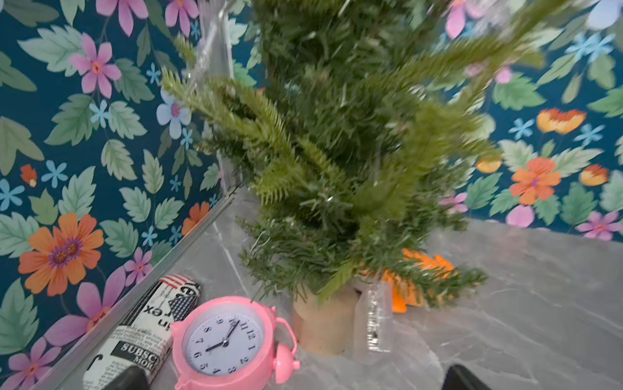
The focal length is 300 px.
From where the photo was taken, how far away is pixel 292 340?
0.333m

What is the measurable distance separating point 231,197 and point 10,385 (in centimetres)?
39.9

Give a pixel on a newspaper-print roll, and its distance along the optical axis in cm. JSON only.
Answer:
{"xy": [144, 333], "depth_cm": 31.3}

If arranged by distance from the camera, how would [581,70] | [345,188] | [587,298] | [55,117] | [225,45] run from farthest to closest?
[225,45] > [581,70] > [587,298] > [55,117] > [345,188]

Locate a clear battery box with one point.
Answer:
(374,325)

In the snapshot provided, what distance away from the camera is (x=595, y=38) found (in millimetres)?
474

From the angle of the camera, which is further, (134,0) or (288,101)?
(134,0)

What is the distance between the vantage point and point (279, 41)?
0.585ft

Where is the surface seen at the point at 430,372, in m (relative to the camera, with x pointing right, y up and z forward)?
(0.127, -0.178, 0.324)

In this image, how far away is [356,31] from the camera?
0.172 m

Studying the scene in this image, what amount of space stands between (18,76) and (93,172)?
12.4cm

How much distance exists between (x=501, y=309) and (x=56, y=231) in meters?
0.561

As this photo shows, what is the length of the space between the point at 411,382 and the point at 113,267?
0.422 m

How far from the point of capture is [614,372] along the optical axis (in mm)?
331

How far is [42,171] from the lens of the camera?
0.332m

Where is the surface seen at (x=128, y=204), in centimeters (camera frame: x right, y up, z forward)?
(-27.7, -1.4, 44.9)

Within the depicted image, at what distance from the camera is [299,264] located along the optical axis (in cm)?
20.2

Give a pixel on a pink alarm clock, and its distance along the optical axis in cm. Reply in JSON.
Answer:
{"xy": [225, 348], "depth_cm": 31.1}

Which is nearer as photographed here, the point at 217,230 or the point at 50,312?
the point at 50,312

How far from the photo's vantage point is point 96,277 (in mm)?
412
